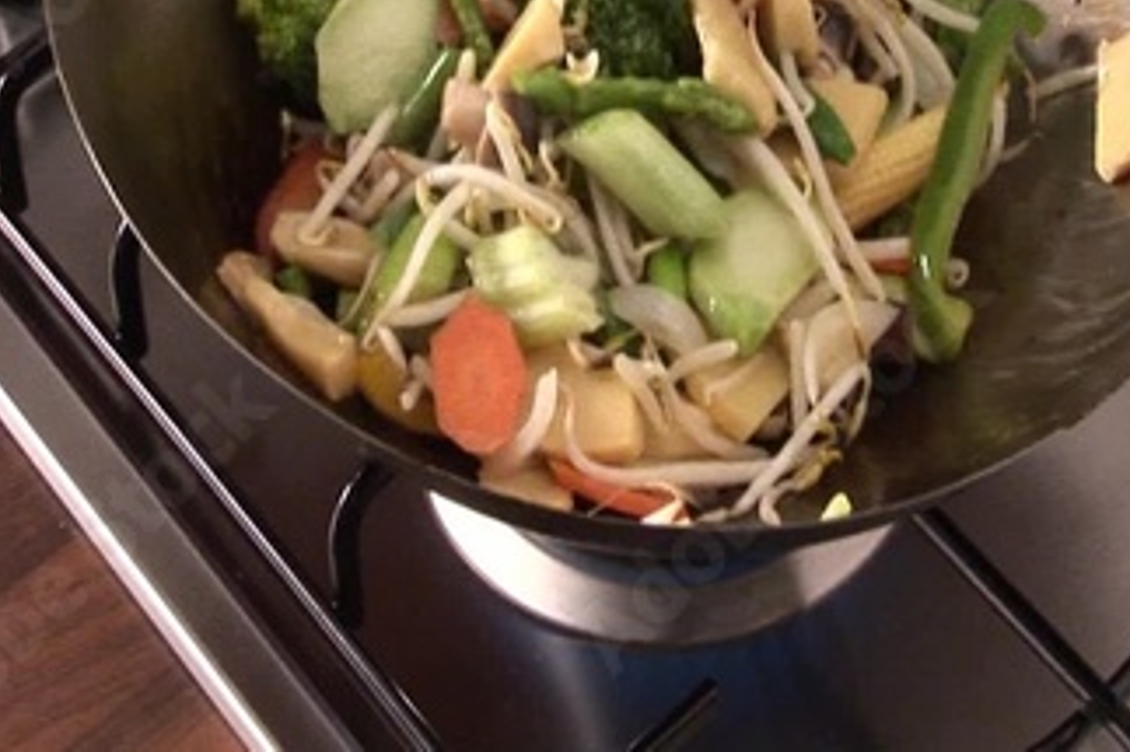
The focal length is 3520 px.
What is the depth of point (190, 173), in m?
0.89
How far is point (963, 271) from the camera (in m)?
0.92
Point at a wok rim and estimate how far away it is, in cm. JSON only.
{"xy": [390, 431], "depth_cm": 85.8}
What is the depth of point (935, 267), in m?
0.90
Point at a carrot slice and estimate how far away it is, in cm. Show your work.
Position in the image: (477, 376)
Edges: (474, 295), (484, 452)
Span in pixels = √((484 - 474)² + (452 - 295)²) = 157 px
Actual span ≈ 3.8 cm
Depth = focal length · actual span / span in pixels = 3520 · 3.8 / 157 = 85.2 cm
